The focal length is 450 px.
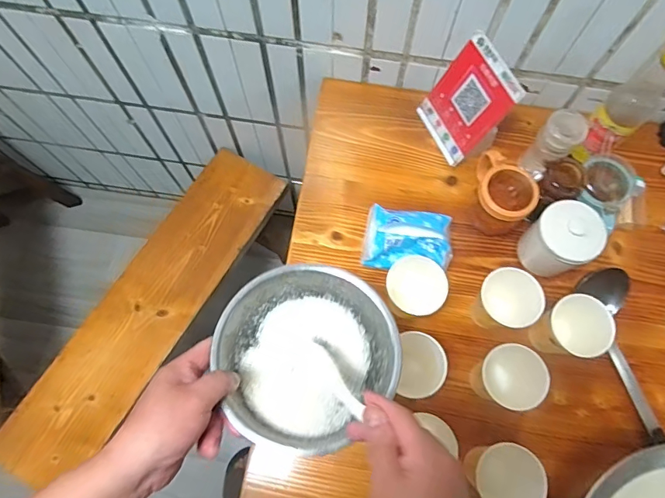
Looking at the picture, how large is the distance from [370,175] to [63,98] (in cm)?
78.7

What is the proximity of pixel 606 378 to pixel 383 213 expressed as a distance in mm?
394

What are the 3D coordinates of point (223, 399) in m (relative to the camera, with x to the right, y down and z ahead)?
(-0.098, 0.136, 0.406)

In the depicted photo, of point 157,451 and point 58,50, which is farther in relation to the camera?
point 58,50

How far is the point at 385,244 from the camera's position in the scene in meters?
0.634

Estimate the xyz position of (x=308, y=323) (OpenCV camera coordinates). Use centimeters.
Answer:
(-2.6, 8.2, 49.6)

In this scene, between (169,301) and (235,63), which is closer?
(235,63)

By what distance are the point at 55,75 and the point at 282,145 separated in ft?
1.617

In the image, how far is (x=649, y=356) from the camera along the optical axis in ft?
2.127

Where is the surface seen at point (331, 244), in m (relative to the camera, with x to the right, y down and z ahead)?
(-0.001, -0.007, 0.707)

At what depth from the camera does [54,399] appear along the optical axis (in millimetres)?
917

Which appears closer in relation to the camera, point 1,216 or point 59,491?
point 59,491

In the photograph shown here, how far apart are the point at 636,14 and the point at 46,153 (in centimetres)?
146.6

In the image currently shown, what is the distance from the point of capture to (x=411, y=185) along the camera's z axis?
29.37 inches

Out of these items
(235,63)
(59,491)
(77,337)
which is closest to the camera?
(59,491)

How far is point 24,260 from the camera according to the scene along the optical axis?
1.397m

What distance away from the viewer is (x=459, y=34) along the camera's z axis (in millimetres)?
657

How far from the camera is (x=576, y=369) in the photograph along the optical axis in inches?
24.65

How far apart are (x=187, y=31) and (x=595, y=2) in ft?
2.045

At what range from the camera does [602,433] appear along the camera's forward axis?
619mm

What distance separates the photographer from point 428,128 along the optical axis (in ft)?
2.501

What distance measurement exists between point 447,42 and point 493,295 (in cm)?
38.7

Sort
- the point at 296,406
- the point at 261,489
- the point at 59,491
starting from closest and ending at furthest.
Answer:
the point at 59,491
the point at 296,406
the point at 261,489
